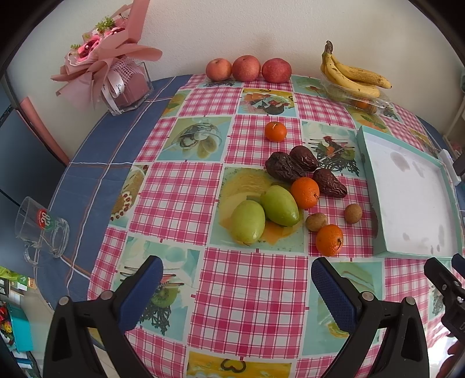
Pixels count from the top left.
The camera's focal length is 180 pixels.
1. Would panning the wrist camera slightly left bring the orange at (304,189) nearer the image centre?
no
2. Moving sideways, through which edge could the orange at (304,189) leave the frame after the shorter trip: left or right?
right
